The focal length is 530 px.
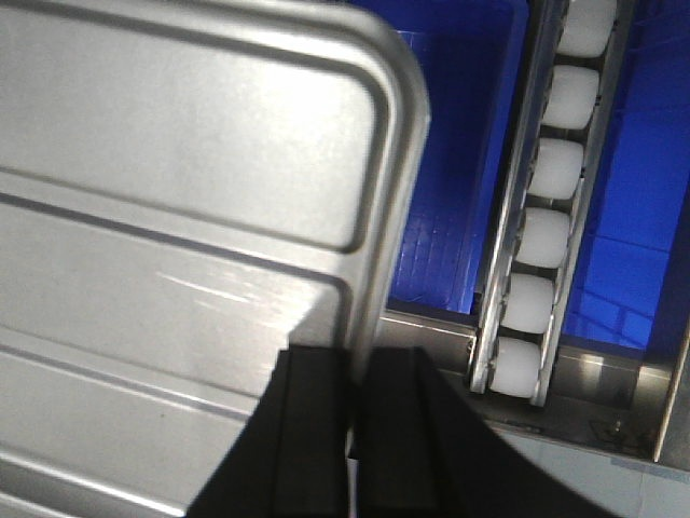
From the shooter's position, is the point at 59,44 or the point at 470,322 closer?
the point at 59,44

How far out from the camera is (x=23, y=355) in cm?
13.9

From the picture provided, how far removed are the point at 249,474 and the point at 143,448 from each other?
0.254ft

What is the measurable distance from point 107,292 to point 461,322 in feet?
0.684

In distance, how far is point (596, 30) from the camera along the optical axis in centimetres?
26.6

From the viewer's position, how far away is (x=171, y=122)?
11.5cm

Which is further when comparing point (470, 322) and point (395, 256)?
point (470, 322)

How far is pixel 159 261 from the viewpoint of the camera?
12.5 cm

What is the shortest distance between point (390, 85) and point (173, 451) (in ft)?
0.338

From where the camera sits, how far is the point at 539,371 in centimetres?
27.8

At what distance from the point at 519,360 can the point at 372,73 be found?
0.215 metres

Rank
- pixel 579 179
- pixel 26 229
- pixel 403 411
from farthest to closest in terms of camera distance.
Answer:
pixel 579 179
pixel 26 229
pixel 403 411

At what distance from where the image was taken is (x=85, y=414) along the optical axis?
0.139m

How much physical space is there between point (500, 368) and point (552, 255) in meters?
0.064

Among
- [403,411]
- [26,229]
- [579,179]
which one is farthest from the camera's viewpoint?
[579,179]

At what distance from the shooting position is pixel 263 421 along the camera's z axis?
8.6 centimetres

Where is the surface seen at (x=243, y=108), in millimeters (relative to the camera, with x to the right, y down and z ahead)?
(-21, -28, 112)

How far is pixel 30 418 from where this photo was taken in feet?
0.467

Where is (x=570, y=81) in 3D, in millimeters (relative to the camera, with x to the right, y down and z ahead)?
(111, -78, 265)

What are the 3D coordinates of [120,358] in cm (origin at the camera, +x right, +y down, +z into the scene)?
(-5.5, 2.9, 13.2)

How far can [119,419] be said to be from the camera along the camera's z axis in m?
0.137

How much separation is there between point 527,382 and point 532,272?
57 mm
